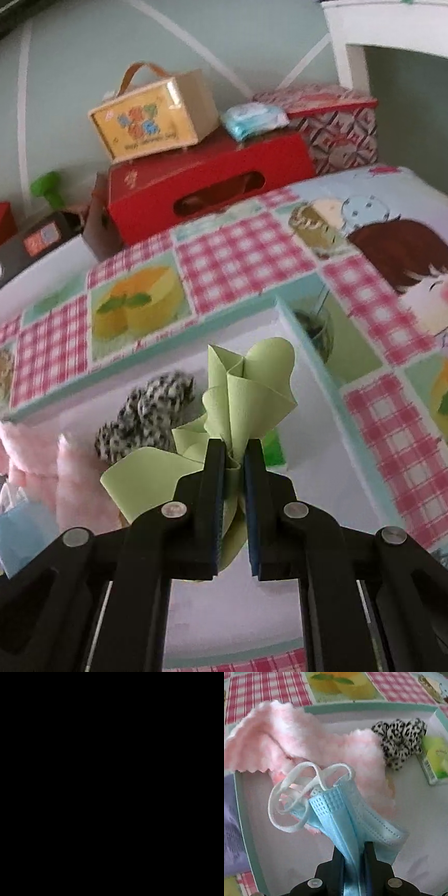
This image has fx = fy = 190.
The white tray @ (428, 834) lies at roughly 0.179 metres from the camera.
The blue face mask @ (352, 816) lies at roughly 0.111 metres from the camera.
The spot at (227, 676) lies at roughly 0.248 metres from the camera.
